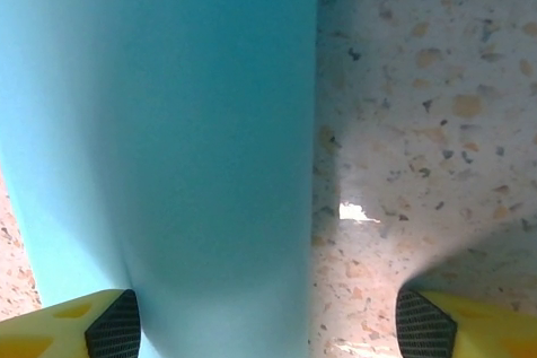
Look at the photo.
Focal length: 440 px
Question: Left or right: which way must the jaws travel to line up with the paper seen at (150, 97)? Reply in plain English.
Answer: I'd say left.

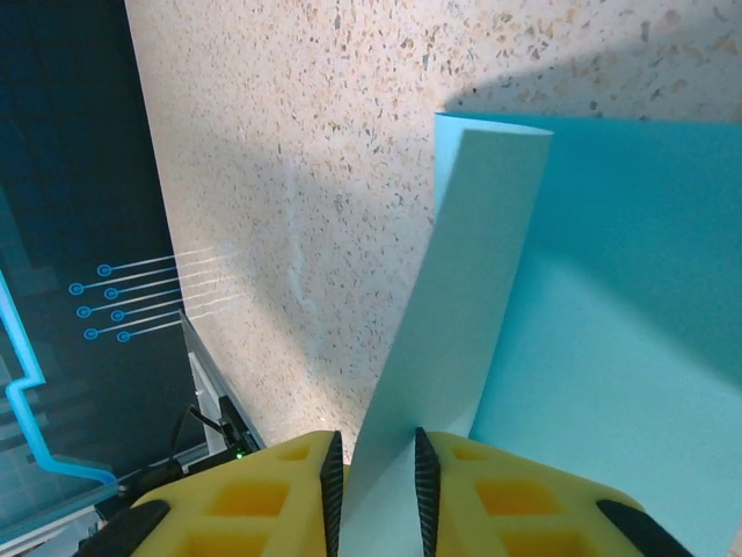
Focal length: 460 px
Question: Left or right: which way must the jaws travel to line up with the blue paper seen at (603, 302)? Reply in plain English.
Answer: I'd say right.

